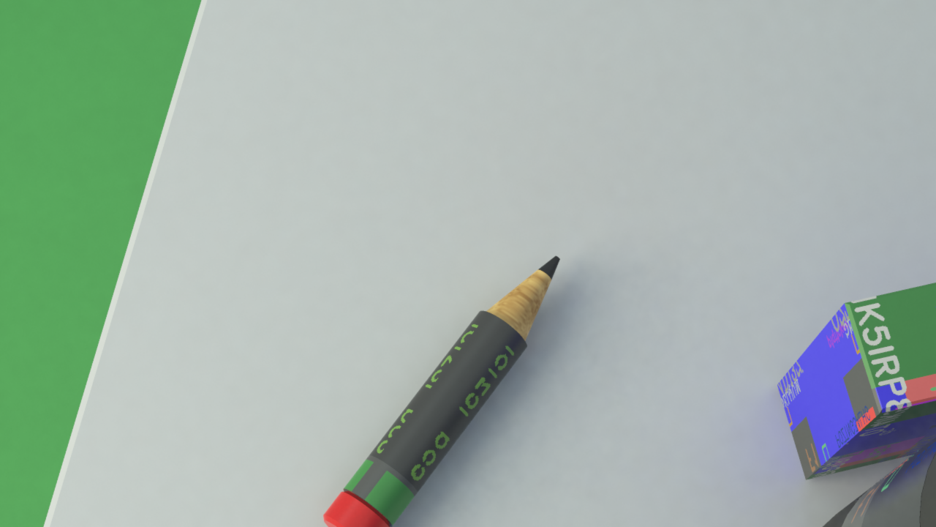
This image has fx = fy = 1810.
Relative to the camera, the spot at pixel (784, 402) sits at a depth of 0.479 metres.
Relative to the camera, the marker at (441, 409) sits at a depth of 0.461 metres.
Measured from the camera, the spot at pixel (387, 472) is 0.455 metres away.
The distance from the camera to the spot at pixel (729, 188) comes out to 0.501 metres.
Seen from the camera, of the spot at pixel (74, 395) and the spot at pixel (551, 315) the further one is the spot at pixel (74, 395).
